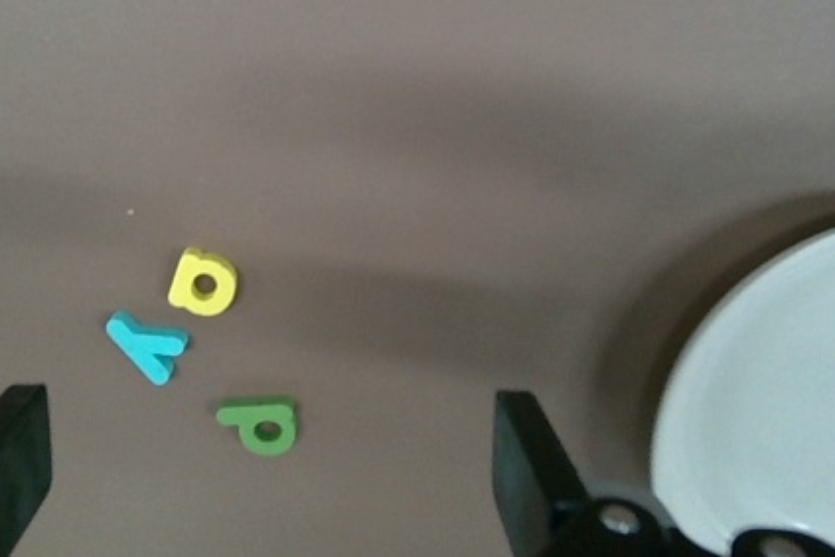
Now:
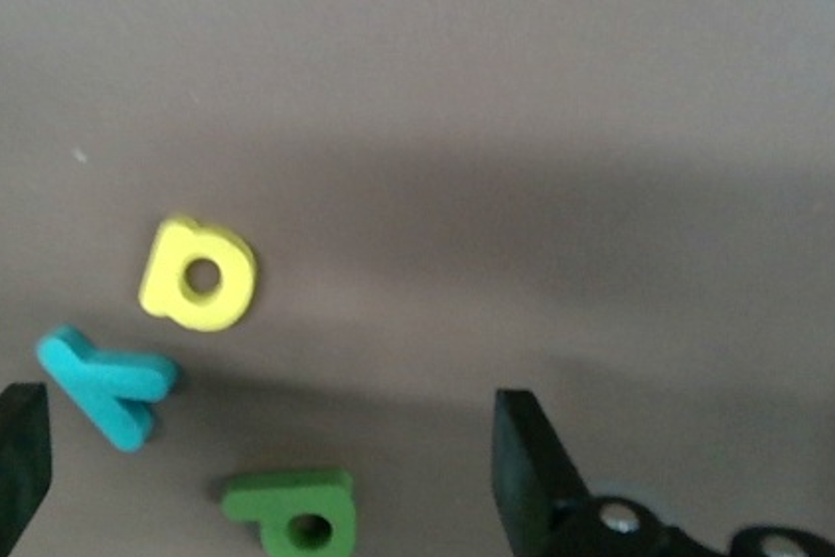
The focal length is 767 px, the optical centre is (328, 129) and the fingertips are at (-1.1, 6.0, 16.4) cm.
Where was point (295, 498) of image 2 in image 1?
[260, 412]
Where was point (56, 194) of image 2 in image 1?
[116, 234]
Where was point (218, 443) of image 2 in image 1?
[214, 379]
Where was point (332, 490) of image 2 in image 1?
[282, 407]
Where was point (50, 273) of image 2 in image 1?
[112, 280]
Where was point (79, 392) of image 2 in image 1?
[131, 351]
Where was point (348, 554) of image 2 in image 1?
[291, 443]
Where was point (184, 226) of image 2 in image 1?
[194, 255]
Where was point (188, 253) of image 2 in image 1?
[195, 271]
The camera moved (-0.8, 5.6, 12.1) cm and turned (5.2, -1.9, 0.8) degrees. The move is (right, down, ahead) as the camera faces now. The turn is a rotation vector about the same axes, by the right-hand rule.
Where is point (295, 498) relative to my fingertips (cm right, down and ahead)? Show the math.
In image 1: (260, 412)
Lens distortion: small
Corrected for the turn = (260, 412) rotated by (-5.2, 1.9, -0.8) degrees = (288, 494)
Disparity in x = 288 - 295 = -7 px, too small to triangulate
Depth ≈ 19.0 cm
Right of the camera = (x - centre x) × depth / focal length = (295 - 328) × 19.0 / 767 = -0.8 cm
Down from the camera = (y - centre y) × depth / focal length = (498 - 129) × 19.0 / 767 = 9.1 cm
Offset = (right, down, depth) - fingertips = (-0.8, 9.1, 19.0) - (-1.1, 6.0, 16.4) = (0.3, 3.1, 2.6) cm
Between the fingers? no
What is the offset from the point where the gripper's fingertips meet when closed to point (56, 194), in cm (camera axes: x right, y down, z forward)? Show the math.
In image 1: (116, 234)
Lens distortion: small
Corrected for the turn = (116, 234) rotated by (-5.2, 1.9, -0.8) degrees = (142, 308)
Disparity in y = 308 - 194 = 114 px
Pixels from centre = 308 - 129 = 179 px
Depth = (focal length × move down - pixels from centre × move ahead) / disparity = (767 × 5.6 - 179 × 12.1) / 114 = (4295.2 - 2165.9) / 114 = 2129.3 / 114 = 18.7 cm
Right of the camera = (x - centre x) × depth / focal length = (56 - 328) × 18.7 / 767 = -6.6 cm
Down from the camera = (y - centre y) × depth / focal length = (194 - 129) × 18.7 / 767 = 1.6 cm
Offset = (right, down, depth) - fingertips = (-6.6, 1.6, 18.7) - (-1.1, 6.0, 16.4) = (-5.5, -4.4, 2.3) cm
Between the fingers? no
